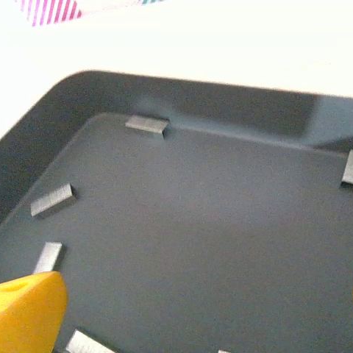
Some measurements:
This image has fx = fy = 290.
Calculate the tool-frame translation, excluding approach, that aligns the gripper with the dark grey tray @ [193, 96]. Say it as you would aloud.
left by one centimetre; up by three centimetres
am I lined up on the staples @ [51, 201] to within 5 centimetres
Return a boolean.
false
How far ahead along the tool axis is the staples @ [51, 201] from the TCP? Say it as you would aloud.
eleven centimetres
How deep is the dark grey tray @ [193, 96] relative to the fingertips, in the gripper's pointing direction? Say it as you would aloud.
fifteen centimetres
